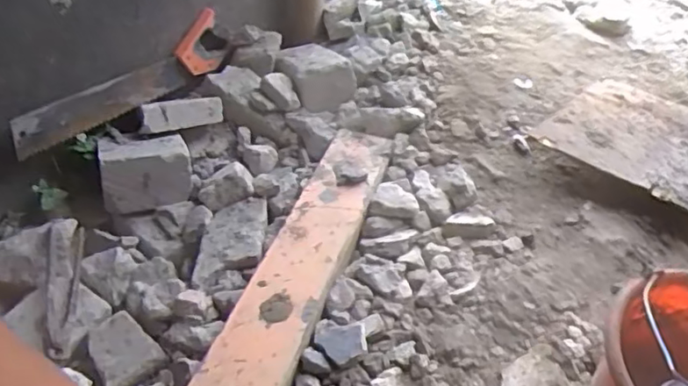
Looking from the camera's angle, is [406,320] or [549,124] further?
[549,124]

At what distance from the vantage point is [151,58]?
107.4 cm

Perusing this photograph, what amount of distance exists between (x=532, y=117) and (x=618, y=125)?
155mm

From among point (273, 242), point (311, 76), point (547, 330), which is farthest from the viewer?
point (311, 76)

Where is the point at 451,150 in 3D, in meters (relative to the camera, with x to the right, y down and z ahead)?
(0.197, -0.078, 1.097)

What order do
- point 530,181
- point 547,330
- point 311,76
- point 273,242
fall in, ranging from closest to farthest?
1. point 547,330
2. point 273,242
3. point 530,181
4. point 311,76

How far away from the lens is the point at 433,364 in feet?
2.667

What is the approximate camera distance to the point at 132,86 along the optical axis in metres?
1.041

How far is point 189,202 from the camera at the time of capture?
0.997 m

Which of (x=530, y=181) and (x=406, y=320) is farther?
(x=530, y=181)

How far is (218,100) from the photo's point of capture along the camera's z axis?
109.3 centimetres

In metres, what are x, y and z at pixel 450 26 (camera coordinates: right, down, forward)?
(0.240, -0.374, 1.343)

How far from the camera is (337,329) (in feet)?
2.733

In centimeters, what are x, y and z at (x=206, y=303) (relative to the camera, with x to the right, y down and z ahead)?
(-20.2, 16.2, 87.9)

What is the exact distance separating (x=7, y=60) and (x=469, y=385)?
77.5cm

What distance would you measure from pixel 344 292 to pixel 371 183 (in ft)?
0.766

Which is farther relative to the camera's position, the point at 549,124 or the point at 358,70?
the point at 358,70

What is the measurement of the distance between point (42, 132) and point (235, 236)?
1.087 ft

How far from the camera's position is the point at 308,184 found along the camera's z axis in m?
1.023

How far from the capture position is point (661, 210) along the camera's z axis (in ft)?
3.126

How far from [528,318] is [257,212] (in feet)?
1.494

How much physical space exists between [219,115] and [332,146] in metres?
0.214

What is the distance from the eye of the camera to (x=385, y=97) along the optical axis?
1153 millimetres
